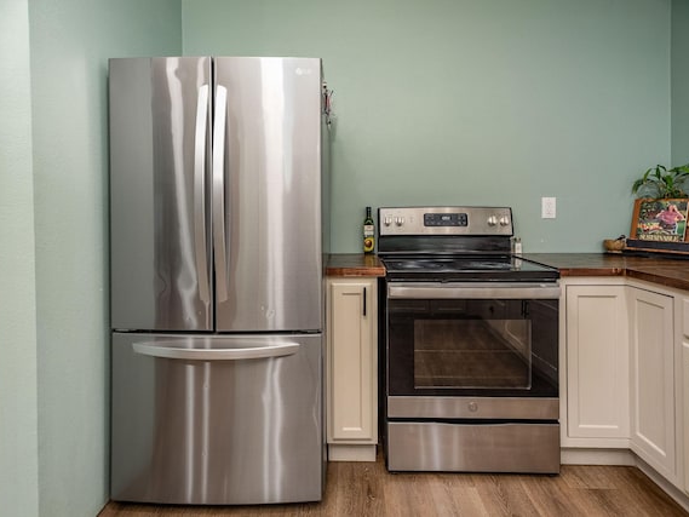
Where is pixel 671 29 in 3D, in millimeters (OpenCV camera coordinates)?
(1807, -1265, 2609)

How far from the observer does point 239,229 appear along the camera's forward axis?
1.73 m

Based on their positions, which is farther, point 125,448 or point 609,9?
point 609,9

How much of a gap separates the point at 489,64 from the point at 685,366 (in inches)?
71.0

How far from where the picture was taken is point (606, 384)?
2053mm

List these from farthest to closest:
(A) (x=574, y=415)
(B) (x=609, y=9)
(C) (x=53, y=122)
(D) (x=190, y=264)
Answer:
(B) (x=609, y=9), (A) (x=574, y=415), (D) (x=190, y=264), (C) (x=53, y=122)

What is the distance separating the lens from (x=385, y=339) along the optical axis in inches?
81.0

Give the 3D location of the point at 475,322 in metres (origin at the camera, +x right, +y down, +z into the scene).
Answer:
(0.55, 0.27, 1.97)

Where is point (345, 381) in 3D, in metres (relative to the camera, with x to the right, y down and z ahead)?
(0.01, 0.56, 2.10)

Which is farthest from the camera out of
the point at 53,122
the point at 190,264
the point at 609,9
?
the point at 609,9

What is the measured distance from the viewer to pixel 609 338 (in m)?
2.05

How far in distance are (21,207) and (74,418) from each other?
0.73m

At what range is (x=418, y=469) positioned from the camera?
2.04 meters

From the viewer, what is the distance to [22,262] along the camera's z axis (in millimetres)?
1365

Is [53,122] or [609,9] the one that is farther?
[609,9]

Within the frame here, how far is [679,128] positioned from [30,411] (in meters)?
3.23

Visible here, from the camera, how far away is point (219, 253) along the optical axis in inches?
67.6

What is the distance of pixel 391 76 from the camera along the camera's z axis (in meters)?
2.64

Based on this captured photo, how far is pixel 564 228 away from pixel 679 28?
48.1 inches

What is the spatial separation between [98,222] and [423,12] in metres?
2.05

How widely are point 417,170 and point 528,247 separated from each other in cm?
77

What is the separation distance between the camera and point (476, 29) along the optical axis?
8.64ft
